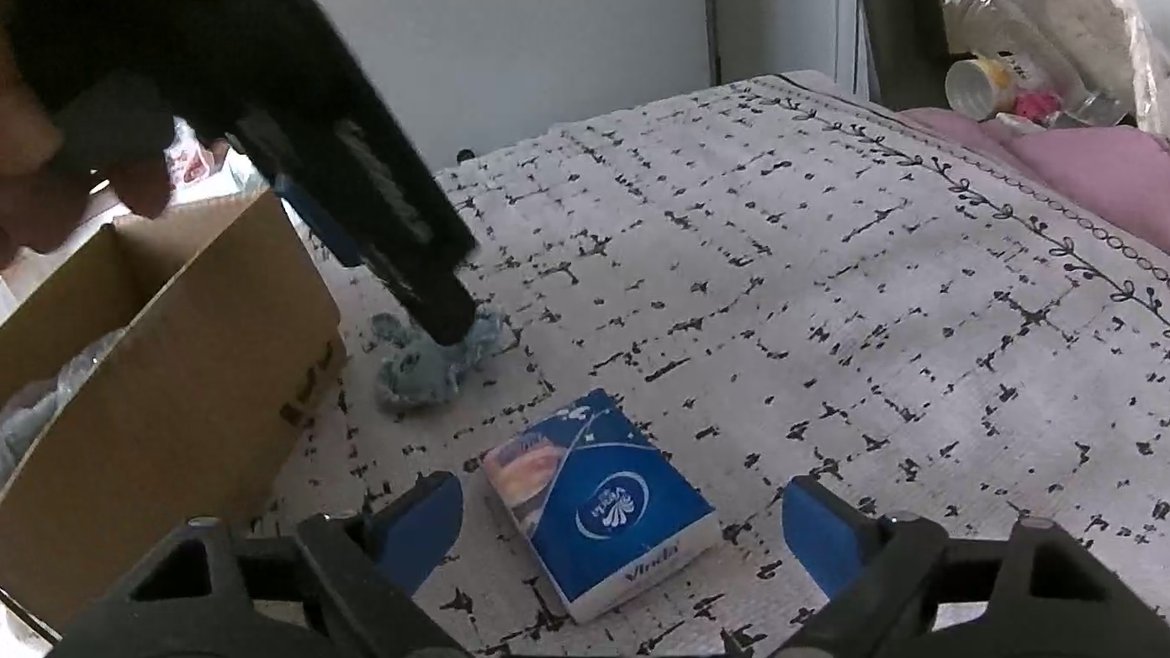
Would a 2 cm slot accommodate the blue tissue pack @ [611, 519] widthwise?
No.
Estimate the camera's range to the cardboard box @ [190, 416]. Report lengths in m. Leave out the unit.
0.186
